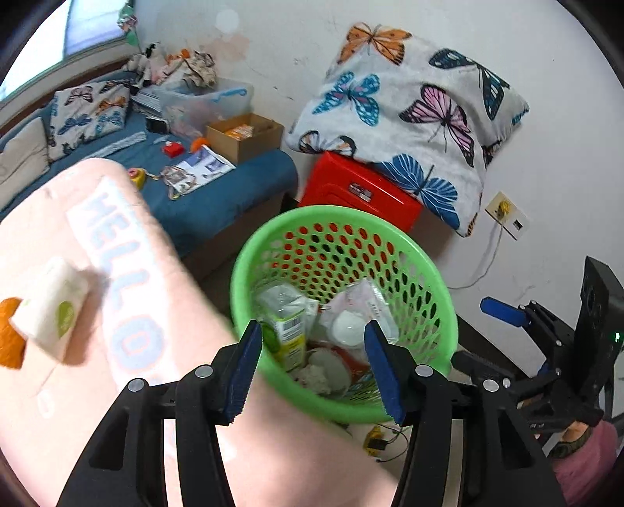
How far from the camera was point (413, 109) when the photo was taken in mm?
438

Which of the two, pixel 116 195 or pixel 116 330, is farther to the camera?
pixel 116 195

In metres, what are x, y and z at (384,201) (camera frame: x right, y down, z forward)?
(0.164, -0.143, 0.513)

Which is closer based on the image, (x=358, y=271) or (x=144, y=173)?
(x=358, y=271)

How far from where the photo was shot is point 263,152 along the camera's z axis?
0.91m

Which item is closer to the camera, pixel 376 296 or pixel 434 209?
pixel 376 296

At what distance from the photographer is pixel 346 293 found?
1.225 feet

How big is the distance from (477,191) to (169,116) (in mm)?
1251

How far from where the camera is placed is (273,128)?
2.879ft

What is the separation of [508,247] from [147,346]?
0.98 m

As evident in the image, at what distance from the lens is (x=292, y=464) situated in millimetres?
136

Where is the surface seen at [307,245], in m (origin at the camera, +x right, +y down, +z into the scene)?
(-0.007, -0.028, 0.347)

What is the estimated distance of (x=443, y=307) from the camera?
28.1 cm

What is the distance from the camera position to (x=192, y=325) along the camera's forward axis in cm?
18.7

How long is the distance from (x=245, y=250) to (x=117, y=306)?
148 millimetres

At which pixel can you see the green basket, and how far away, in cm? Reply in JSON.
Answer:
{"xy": [441, 308], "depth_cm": 28.3}

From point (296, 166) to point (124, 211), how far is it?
2.776 ft

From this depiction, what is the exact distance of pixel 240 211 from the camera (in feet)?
2.55

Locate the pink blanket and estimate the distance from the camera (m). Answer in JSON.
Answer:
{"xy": [117, 312], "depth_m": 0.168}
